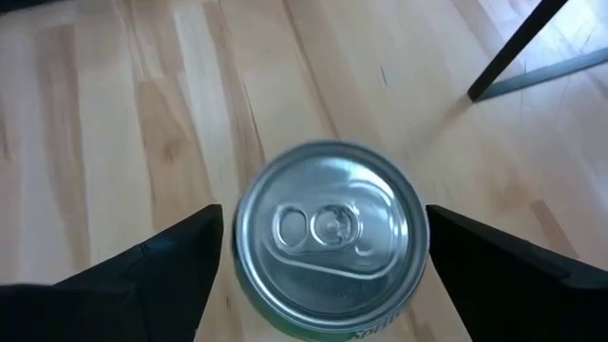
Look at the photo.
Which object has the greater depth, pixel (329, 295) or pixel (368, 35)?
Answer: Pixel (368, 35)
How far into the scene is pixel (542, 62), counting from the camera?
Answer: Around 0.249 meters
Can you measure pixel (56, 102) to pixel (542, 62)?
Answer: Around 0.398 meters
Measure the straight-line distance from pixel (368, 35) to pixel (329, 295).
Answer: Around 0.231 meters
